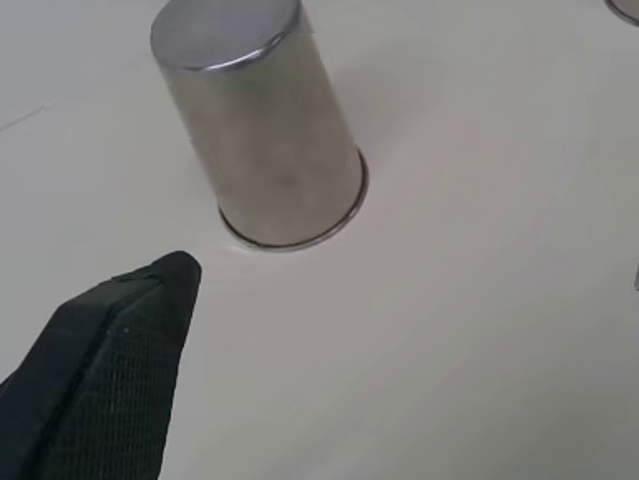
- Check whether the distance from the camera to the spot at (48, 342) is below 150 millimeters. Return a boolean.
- True
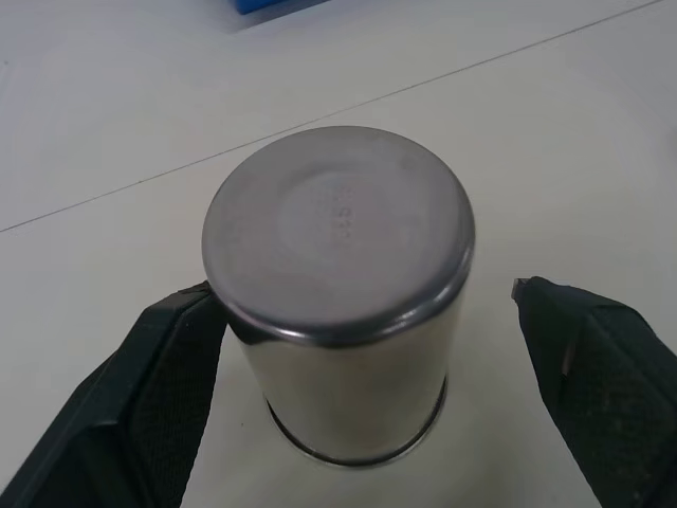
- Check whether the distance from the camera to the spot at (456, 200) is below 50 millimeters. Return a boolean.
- False
